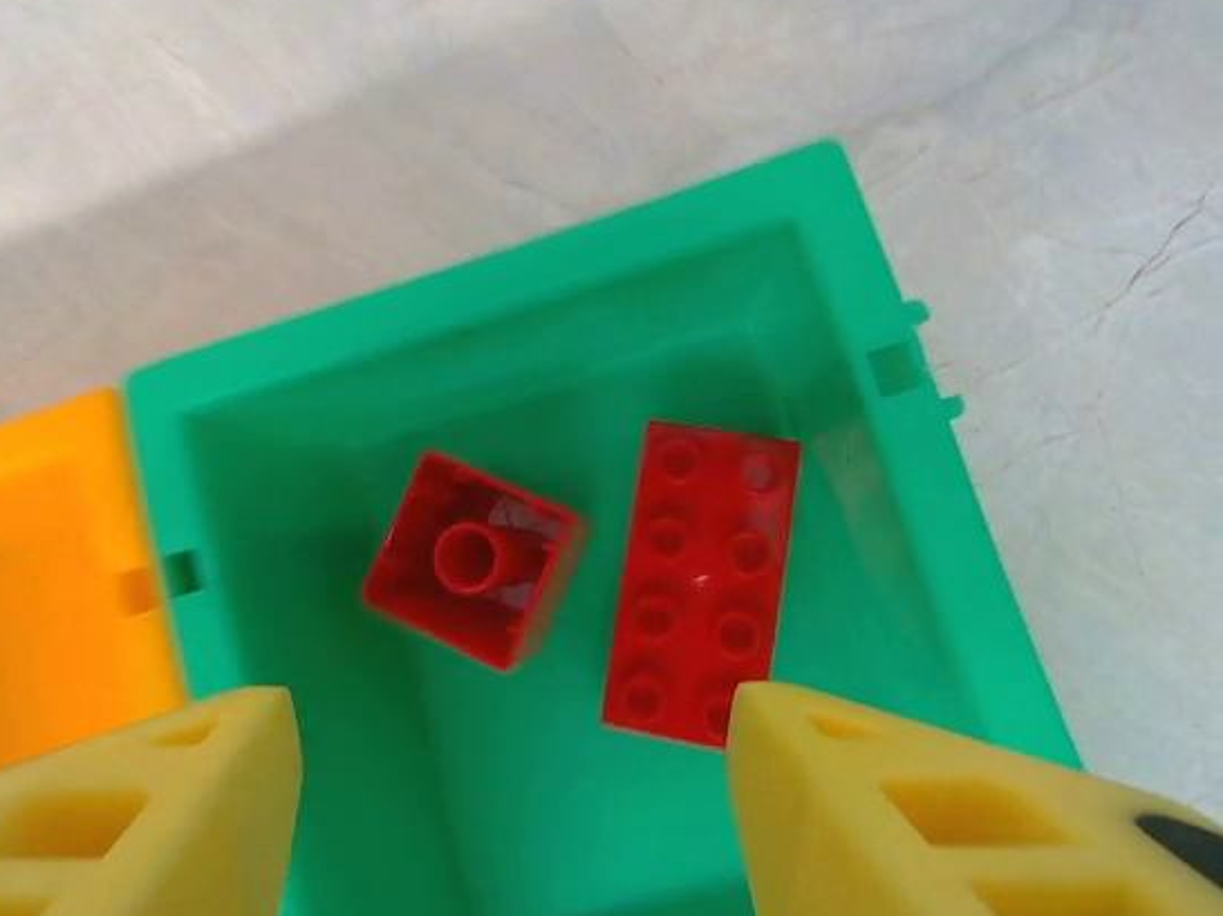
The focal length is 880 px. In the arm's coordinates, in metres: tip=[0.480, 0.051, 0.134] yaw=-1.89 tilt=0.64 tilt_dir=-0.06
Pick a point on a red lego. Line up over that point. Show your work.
Red lego: pixel (702, 585)
Where the gripper would land: (600, 629)
Error right in the image ≈ 0.023 m
Error up in the image ≈ 0.011 m
Image right, in the arm's axes = (cos(yaw), sin(yaw)) = (cos(-1.89), sin(-1.89)) = (-0.314, -0.949)
Image up, in the arm's axes = (-sin(yaw), cos(yaw)) = (0.949, -0.314)
Move = error right * image right + error up * image up = 0.023 * (-0.314, -0.949) + 0.011 * (0.949, -0.314) = (0.003, -0.025) m
Target = tip + move = (0.480, 0.051) + (0.003, -0.025) = (0.483, 0.026) m
Distance to move = sqrt(0.003^2 + (-0.025)^2) = 0.025 m
Lined up to begin with (within 0.02 m)? 0.025 >= 0.02, so no
